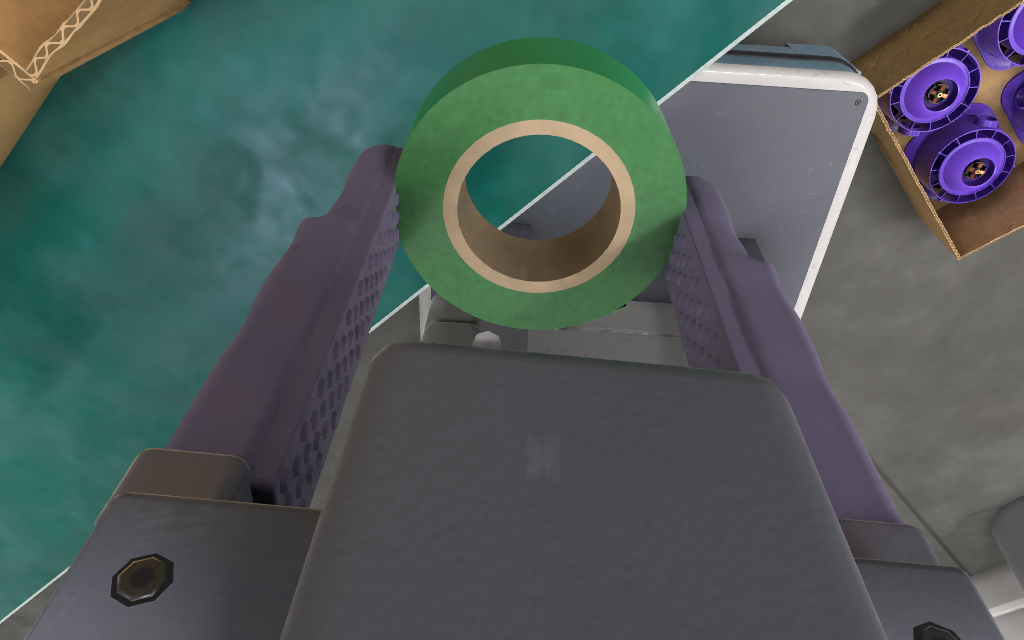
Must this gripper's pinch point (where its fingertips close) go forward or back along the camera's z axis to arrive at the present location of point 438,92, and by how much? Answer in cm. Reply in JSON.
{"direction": "back", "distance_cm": 2.5}

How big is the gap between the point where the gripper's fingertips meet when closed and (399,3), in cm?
14.6

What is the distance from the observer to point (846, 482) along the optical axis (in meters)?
0.087

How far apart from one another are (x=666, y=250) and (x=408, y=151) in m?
0.059

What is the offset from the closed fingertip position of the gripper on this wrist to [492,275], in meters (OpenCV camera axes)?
(-0.010, 0.020, -0.009)

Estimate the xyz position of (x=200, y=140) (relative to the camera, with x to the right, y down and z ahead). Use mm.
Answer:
(-136, -79, 304)

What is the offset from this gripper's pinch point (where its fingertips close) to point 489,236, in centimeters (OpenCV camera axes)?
(-1.1, 1.0, 0.0)

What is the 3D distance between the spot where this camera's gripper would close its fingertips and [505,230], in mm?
747

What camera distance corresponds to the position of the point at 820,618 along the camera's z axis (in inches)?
1.40

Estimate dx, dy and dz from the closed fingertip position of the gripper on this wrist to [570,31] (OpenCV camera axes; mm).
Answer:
(17, -82, 105)

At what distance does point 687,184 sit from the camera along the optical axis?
6.20 inches

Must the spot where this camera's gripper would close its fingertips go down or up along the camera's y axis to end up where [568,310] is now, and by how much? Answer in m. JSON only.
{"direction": "down", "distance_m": 0.028}

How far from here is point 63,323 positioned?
367mm

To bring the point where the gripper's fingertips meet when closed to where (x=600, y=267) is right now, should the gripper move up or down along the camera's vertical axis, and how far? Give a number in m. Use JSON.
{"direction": "down", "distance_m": 0.018}

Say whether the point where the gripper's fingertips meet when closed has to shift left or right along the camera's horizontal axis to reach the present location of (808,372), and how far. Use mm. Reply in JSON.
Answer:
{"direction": "right", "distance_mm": 39}

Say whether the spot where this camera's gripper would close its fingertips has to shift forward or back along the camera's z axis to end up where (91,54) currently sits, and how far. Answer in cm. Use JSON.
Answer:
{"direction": "forward", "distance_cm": 4.6}

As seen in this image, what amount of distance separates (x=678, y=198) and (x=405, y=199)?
5.7cm

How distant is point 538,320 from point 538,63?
0.194 ft

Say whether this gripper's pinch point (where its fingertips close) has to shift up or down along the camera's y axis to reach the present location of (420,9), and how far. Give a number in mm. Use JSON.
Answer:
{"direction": "up", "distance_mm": 90}

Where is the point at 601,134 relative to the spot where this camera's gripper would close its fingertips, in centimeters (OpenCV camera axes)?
(1.2, -0.6, -2.9)
